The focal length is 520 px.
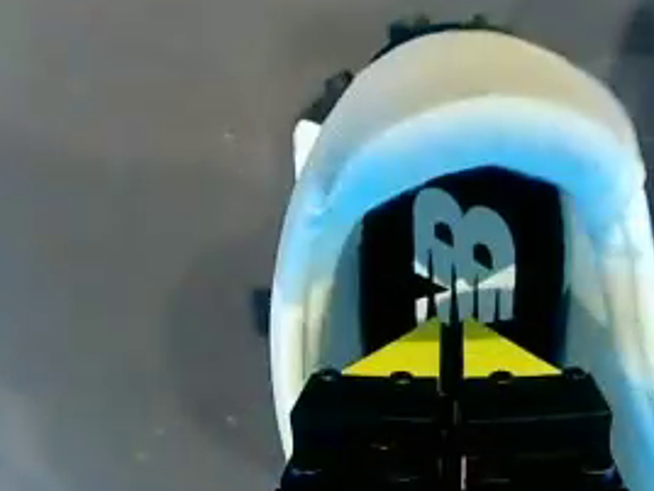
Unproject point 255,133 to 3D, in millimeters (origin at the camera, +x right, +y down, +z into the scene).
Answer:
(-27, -39, 182)

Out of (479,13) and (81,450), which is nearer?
(479,13)

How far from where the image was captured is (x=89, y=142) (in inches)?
7.52

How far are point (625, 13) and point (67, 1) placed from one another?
9.16 inches

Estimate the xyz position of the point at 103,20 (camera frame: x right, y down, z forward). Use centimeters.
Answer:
(-9.6, -8.3, 18.3)

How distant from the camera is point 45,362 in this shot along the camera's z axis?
8.29 inches

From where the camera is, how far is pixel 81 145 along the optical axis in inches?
7.55

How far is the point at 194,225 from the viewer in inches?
7.47

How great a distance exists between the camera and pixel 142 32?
181 mm

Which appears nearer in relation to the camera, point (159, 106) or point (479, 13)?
point (479, 13)

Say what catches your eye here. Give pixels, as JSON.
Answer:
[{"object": "black insole", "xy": [457, 240]}]

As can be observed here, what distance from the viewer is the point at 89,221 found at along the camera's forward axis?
0.196 m

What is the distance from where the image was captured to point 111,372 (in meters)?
0.205

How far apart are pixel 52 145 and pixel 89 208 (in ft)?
0.104

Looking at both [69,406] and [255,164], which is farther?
[69,406]

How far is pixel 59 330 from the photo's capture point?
20.6 cm

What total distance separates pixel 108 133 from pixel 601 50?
19.4 centimetres
